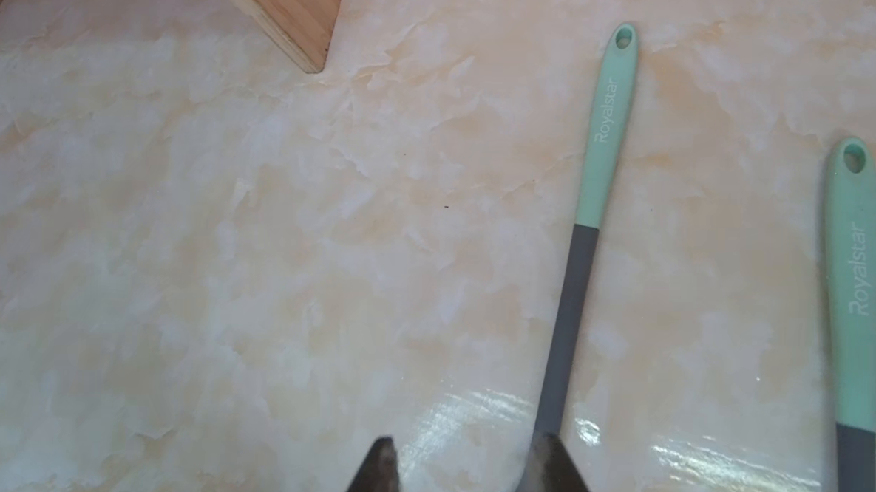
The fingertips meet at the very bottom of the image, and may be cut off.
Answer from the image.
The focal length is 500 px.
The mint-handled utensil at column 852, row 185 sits 21 centimeters from the gripper's fingertips.
